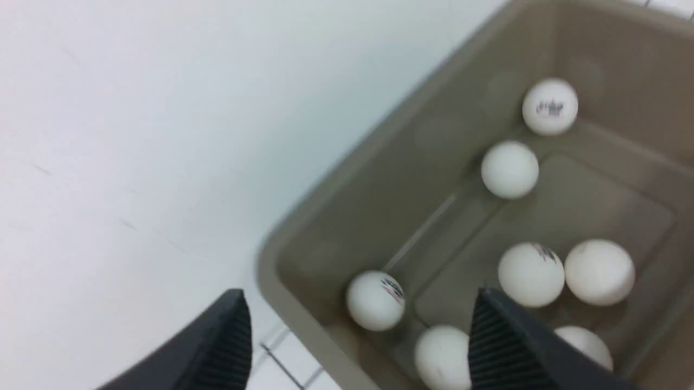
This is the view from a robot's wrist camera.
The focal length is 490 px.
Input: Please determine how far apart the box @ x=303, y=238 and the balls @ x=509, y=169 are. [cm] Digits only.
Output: 15.6
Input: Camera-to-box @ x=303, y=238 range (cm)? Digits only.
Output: 30.9
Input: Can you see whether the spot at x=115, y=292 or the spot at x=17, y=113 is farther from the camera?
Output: spot at x=115, y=292
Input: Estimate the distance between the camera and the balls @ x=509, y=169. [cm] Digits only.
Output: 35.0
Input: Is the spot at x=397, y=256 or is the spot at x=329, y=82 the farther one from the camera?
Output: spot at x=397, y=256
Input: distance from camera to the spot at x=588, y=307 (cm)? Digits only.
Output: 31.9
